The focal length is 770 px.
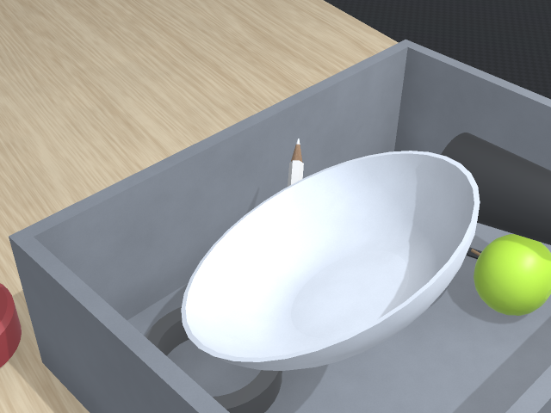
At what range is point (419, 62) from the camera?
687mm

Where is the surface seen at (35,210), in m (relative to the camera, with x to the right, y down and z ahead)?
(-0.216, 0.003, 0.691)

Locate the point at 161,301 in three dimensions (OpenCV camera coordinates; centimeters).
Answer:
(-8.9, 7.4, 59.9)

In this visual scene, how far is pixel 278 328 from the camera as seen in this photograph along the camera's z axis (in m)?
0.470

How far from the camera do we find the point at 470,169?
57.1 centimetres

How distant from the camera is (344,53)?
93.6cm

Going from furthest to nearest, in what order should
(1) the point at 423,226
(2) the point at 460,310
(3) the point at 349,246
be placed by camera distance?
1. (2) the point at 460,310
2. (3) the point at 349,246
3. (1) the point at 423,226

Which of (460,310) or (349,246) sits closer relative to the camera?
(349,246)

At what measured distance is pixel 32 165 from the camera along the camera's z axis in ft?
2.443

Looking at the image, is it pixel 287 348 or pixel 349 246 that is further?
pixel 349 246

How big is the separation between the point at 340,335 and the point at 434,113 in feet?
1.070

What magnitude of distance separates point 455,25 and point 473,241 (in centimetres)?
249.8

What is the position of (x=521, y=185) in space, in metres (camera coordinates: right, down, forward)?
(0.176, -0.015, 0.550)

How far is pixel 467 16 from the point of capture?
3051 millimetres

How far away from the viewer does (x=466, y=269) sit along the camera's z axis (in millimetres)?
632

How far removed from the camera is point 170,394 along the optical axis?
0.395m

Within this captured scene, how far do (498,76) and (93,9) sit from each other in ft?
6.375

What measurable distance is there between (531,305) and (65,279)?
1.087 ft

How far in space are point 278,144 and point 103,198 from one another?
16.4cm

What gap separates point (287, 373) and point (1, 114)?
461mm

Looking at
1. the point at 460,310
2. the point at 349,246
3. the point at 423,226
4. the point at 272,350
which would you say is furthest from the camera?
the point at 460,310

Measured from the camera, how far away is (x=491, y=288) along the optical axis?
56.4 cm
